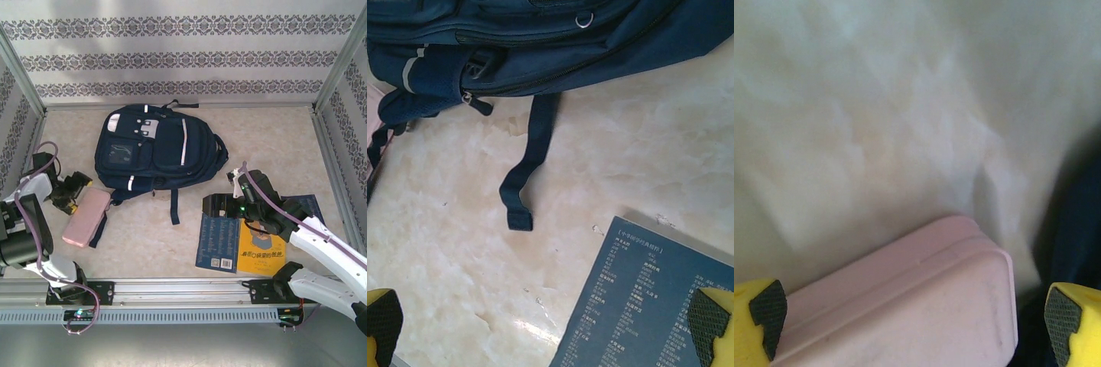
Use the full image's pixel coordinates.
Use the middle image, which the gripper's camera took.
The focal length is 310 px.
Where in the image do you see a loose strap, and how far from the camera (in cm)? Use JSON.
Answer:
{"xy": [529, 161], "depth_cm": 29.3}

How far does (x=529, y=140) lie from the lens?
298mm

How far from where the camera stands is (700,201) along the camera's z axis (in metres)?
0.222

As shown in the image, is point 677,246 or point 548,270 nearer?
point 677,246

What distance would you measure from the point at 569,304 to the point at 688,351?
92 mm

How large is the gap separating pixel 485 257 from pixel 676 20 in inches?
9.97

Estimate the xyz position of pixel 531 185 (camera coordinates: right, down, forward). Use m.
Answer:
(-0.018, 0.002, 0.292)

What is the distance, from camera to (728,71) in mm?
230

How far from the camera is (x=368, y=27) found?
1.150ft

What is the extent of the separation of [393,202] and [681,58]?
0.354 metres

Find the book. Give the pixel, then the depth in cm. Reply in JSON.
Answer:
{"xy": [661, 310], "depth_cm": 21.1}

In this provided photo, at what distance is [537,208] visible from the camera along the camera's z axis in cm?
28.4

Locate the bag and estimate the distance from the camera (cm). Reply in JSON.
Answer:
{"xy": [529, 36], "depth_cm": 24.9}

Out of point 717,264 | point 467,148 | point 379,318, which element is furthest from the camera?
point 467,148

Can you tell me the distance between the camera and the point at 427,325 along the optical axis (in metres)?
0.320

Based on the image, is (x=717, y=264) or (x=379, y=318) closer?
(x=379, y=318)

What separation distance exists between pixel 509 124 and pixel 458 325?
0.208 meters

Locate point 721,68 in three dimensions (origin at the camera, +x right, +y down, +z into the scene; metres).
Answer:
(0.128, -0.086, 0.233)

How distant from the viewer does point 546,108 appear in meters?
0.288

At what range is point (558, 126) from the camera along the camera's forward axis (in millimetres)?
291
